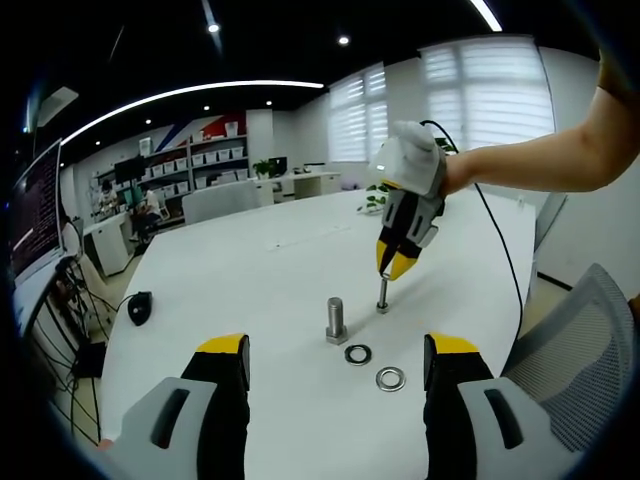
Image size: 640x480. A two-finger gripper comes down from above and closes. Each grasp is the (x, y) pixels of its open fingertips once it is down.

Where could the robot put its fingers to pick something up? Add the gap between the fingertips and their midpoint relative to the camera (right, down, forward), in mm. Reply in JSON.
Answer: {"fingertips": [[322, 320], [348, 317]], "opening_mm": 34, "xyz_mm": [8, 97, 265]}

